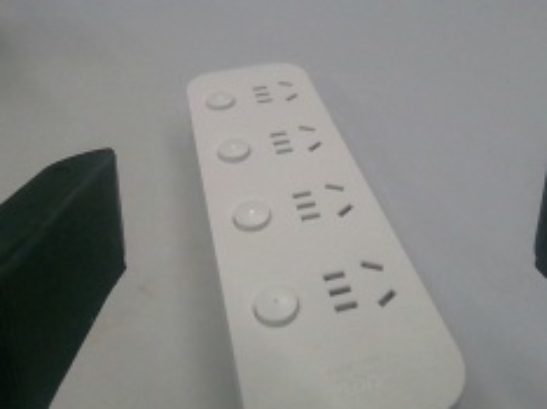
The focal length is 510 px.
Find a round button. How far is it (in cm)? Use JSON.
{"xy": [277, 302], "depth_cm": 16.7}
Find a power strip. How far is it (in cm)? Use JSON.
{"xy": [347, 351], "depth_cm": 15.5}
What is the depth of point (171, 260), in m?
0.224
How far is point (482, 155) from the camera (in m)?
0.277
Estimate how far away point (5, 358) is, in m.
0.061
